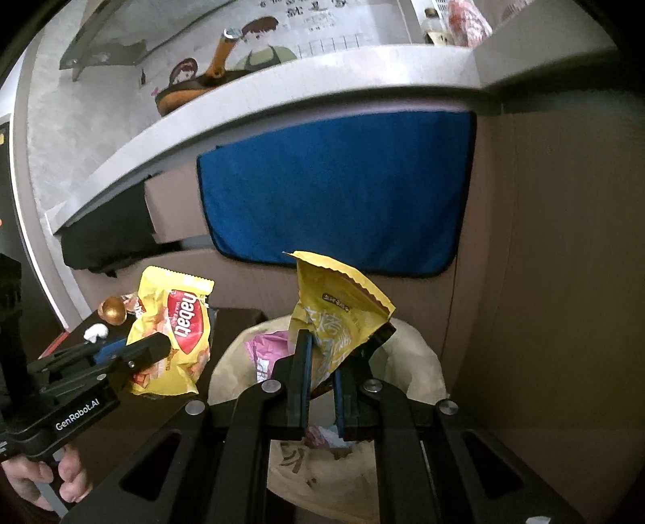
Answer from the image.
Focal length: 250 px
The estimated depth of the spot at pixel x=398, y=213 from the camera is twenty-nine centimetres.
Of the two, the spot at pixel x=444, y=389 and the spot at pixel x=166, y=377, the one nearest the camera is the spot at pixel x=166, y=377.
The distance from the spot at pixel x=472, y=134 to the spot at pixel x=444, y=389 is twenty-eight centimetres.
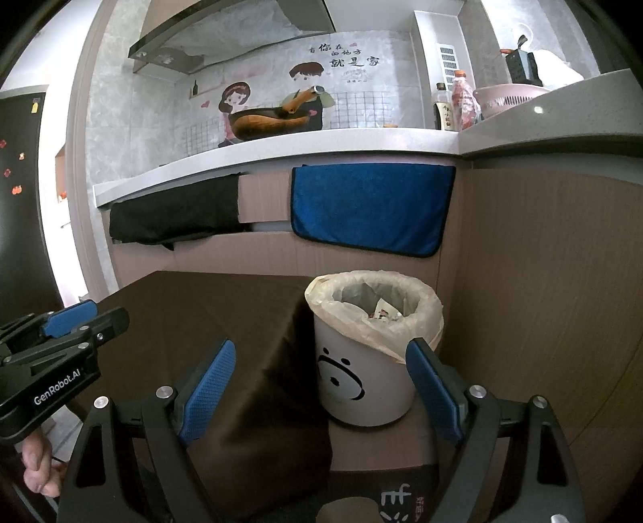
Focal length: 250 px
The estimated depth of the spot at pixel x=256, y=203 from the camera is sixty centimetres.
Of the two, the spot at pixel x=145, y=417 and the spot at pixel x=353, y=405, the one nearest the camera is the spot at pixel x=145, y=417.
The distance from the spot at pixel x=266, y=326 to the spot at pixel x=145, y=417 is thirty-seven centimetres.
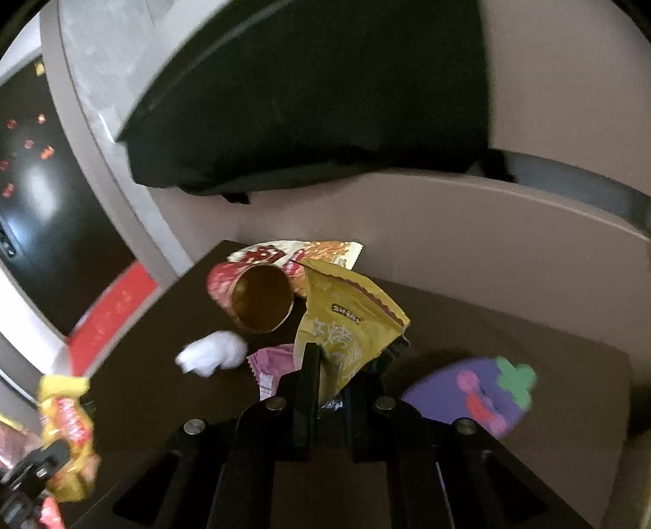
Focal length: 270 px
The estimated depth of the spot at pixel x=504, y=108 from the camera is eleven centimetres.
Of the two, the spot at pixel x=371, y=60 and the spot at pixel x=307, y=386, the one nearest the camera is the spot at pixel x=307, y=386.
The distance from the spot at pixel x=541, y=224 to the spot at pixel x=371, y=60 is fifteen centimetres.
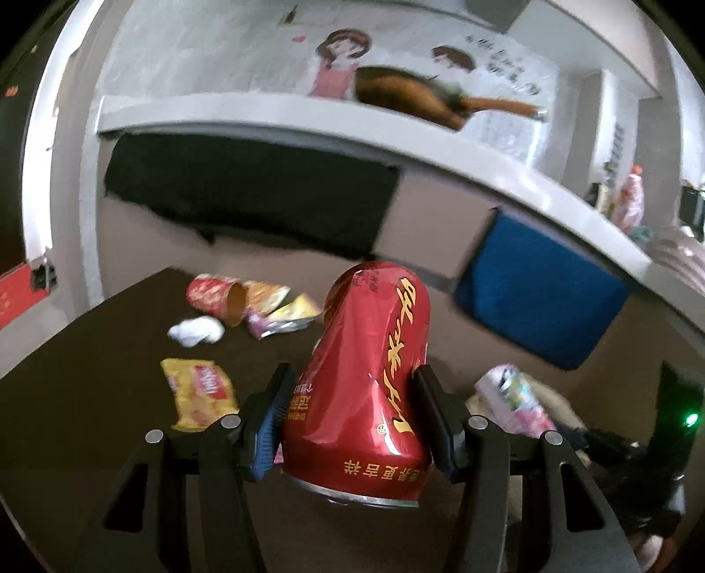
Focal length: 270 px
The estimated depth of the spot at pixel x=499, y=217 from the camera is thirty-five centimetres.
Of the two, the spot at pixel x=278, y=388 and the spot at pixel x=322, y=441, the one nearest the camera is the spot at pixel x=322, y=441.
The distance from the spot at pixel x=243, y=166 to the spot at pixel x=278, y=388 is thirty-nine centimetres.
